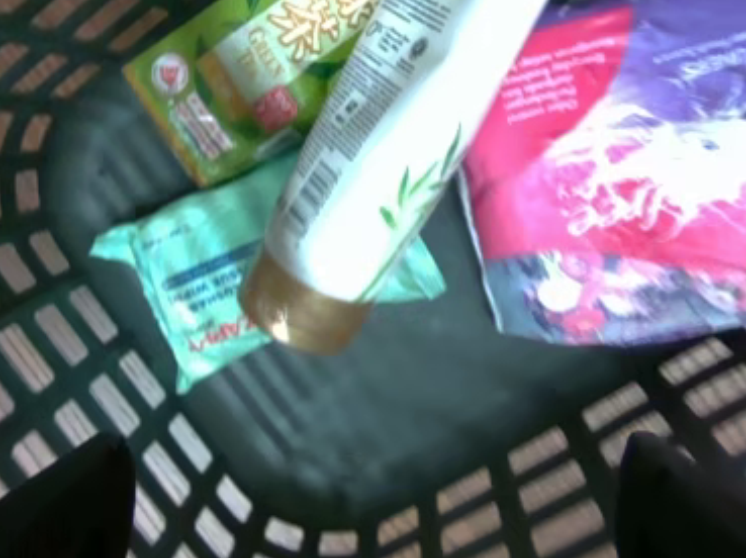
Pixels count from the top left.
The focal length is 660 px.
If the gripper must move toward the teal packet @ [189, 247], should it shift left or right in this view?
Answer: left
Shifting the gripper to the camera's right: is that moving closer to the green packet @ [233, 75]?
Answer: no
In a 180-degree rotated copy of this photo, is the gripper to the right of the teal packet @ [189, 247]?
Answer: no
